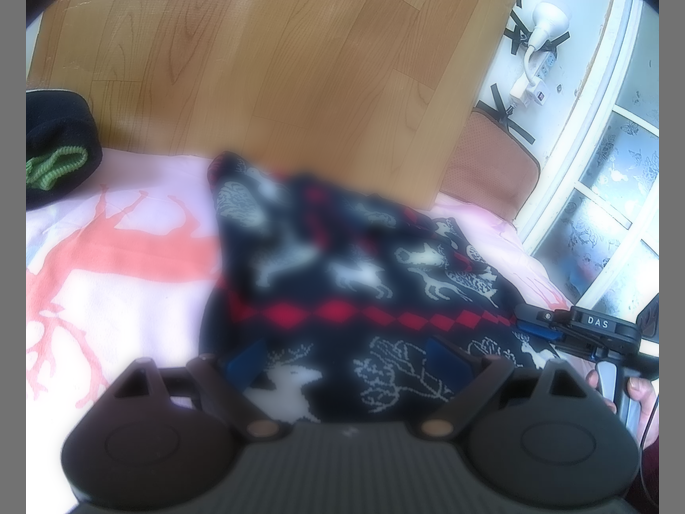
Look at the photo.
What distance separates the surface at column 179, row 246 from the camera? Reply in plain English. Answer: The camera is 17.4 cm from the surface at column 179, row 246.
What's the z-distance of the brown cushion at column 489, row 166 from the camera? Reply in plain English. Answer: About 52.4 cm.
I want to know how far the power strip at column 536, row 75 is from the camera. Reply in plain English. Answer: Close to 38.2 cm.
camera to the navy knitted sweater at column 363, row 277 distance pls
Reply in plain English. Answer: Approximately 22.2 cm.
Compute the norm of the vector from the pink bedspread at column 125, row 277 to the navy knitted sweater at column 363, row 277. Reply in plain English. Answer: About 16.6 cm apart.
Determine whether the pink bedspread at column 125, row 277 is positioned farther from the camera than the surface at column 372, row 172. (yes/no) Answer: No
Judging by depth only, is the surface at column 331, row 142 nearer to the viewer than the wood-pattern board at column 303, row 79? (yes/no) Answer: No
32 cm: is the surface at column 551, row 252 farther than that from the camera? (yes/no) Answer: Yes
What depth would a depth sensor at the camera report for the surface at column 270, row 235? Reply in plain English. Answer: I'd estimate 19.6 cm.
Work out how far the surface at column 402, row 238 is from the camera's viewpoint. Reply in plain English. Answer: That's 27.3 cm.
